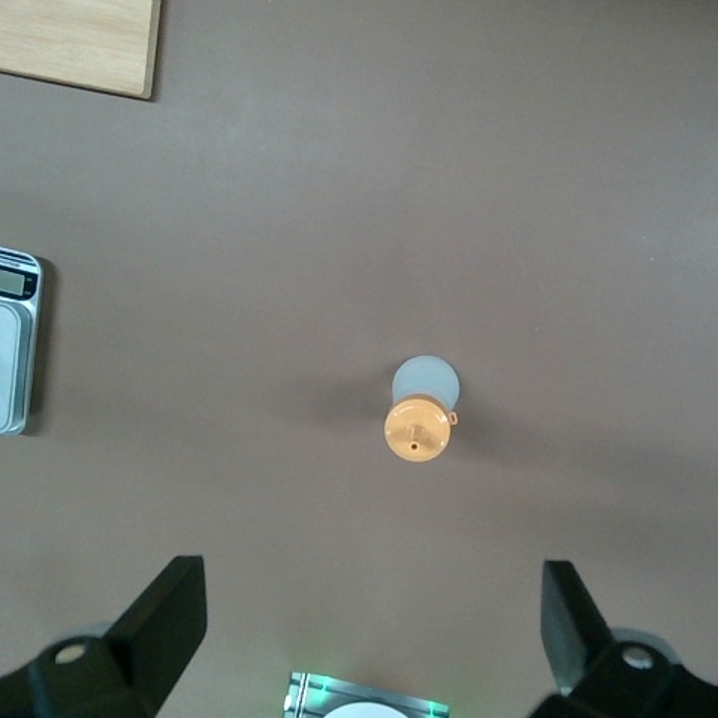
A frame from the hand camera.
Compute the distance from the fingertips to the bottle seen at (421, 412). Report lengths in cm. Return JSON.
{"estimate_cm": 30.0}
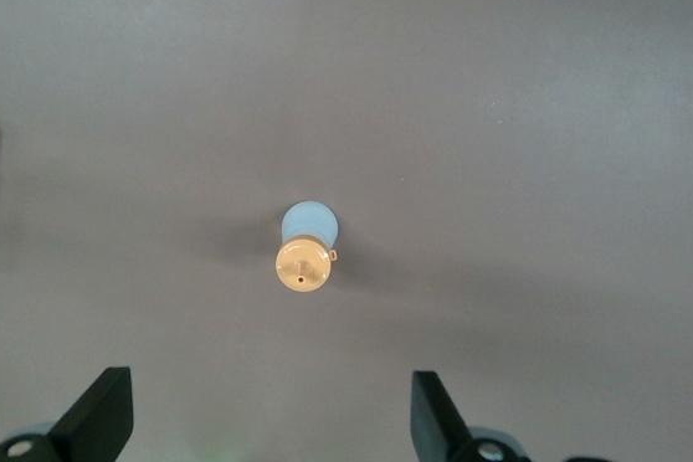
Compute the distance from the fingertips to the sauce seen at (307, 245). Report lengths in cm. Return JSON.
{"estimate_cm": 29.4}
